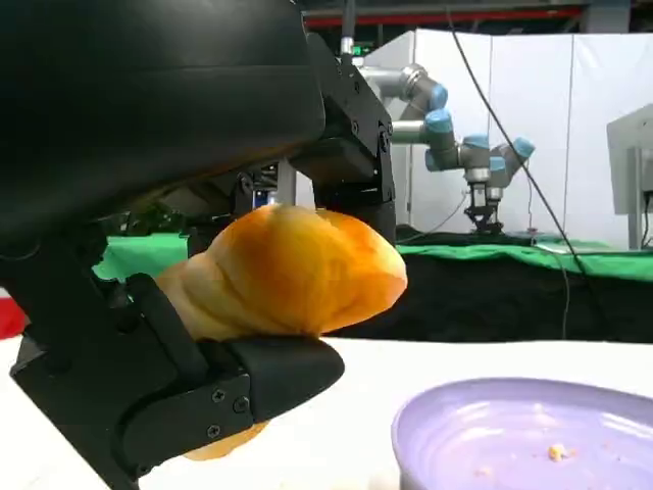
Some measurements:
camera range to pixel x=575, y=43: 1.922 metres
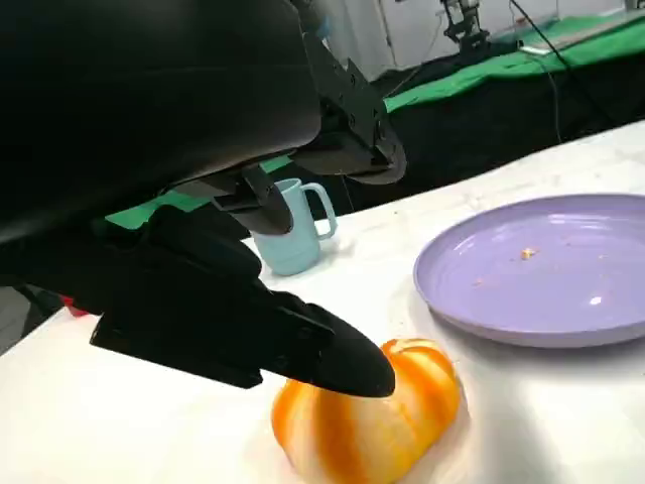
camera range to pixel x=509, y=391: 0.220 metres
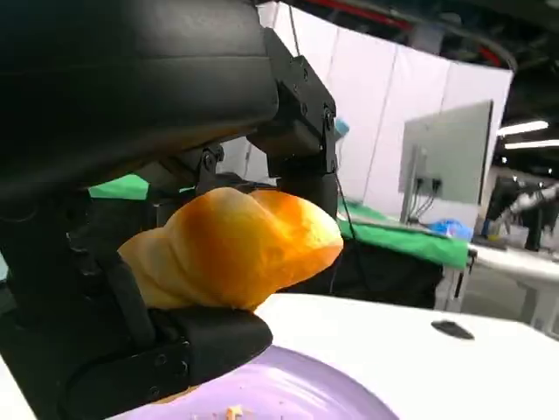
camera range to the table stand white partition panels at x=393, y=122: 2.135 metres
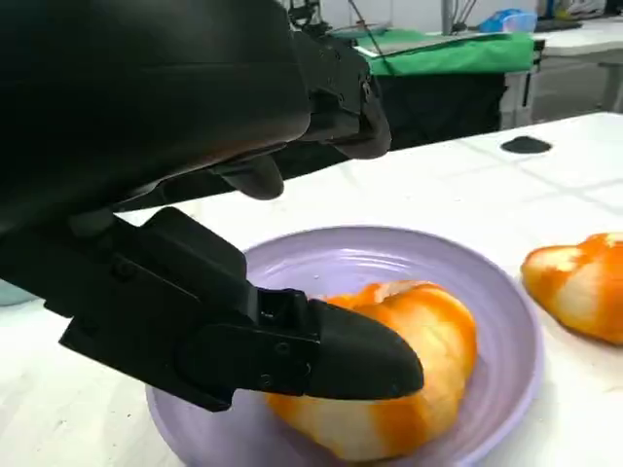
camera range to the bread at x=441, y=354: 0.150 metres
